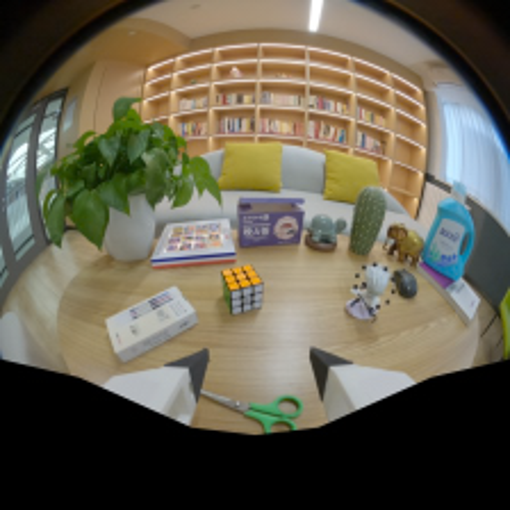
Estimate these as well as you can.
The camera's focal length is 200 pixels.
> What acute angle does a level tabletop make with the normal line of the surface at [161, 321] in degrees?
~90 degrees
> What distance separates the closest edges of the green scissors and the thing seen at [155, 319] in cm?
~9.6 centimetres
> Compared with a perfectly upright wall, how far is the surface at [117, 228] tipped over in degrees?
~11 degrees
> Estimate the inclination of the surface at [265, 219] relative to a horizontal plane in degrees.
~89 degrees
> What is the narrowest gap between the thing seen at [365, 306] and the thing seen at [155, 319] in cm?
~24.7 centimetres
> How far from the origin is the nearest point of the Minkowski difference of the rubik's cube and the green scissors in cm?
~13.5 centimetres
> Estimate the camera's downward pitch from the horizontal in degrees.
~32 degrees
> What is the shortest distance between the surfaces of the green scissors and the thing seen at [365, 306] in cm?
~18.2 centimetres
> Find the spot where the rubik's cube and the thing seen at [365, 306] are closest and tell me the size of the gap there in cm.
~14.5 centimetres
